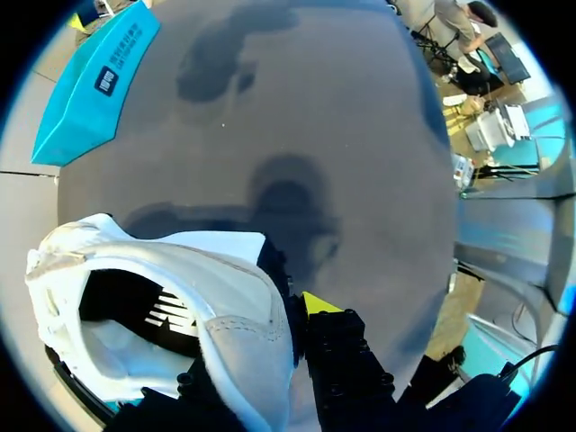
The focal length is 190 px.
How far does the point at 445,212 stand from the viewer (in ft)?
0.80

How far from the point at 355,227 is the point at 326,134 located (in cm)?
13.1

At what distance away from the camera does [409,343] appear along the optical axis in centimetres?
26.3

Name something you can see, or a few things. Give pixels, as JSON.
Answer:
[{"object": "shoe", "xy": [181, 298]}]

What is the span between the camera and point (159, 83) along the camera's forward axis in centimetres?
22.1

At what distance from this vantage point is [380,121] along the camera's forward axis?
23.4 cm

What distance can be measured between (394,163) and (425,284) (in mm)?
214

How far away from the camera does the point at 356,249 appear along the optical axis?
9.70 inches

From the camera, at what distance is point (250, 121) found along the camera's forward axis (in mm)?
232

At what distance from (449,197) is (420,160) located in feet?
0.30

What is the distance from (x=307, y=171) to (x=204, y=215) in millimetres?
147

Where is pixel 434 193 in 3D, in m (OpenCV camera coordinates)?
(0.244, -0.044, 0.242)

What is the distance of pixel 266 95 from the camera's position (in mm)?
229

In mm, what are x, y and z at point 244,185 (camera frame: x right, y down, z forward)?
(-54, -44, 238)

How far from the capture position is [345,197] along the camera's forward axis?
241mm
